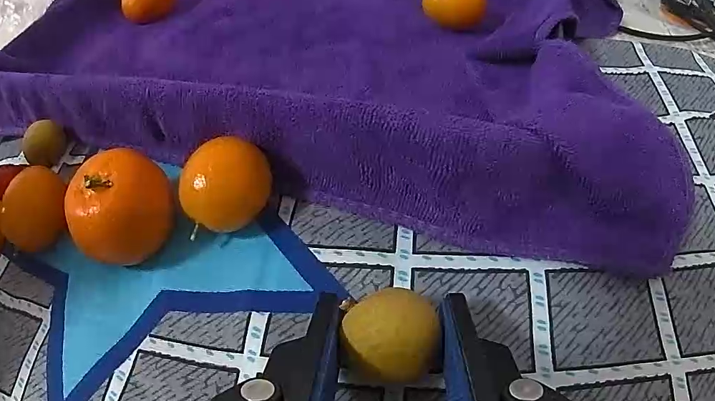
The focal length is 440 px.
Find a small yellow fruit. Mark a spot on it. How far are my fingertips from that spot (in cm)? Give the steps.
Where the fingertips would meet: pixel (393, 316), depth ≈ 12.9 cm
Small yellow fruit: pixel (390, 337), depth ≈ 9.8 cm
Forward = object depth - fingertip depth = 9.8 - 12.9 = -3.1 cm
Right of the fingertips ≈ -0.1 cm
Down from the fingertips ≈ -0.4 cm
Total distance = √(forward² + right² + down²) = √((-3.1)² + (-0.1)² + (-0.4)²) = 3.1 cm
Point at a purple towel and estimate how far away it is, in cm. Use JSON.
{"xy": [347, 81], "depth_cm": 19.2}
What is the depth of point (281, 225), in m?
0.149
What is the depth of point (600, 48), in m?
0.217
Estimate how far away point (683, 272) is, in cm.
12.6
